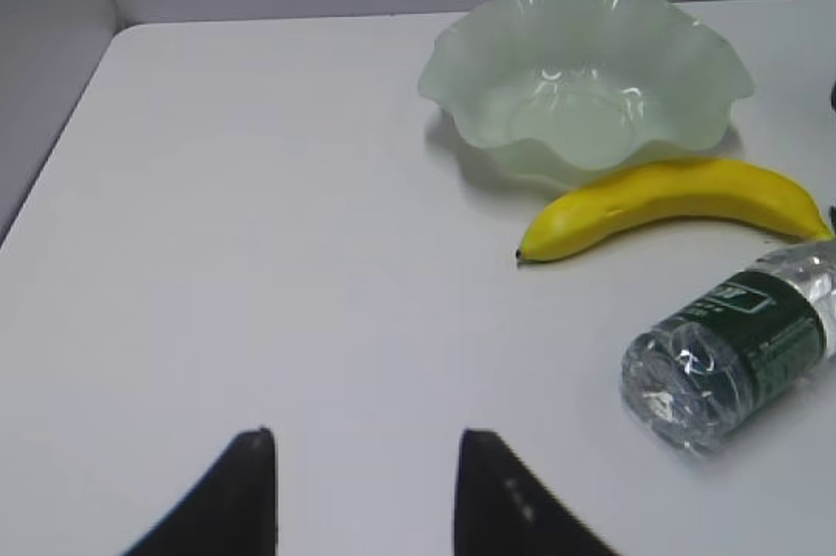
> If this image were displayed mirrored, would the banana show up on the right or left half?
left
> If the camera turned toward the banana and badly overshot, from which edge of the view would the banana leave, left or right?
left
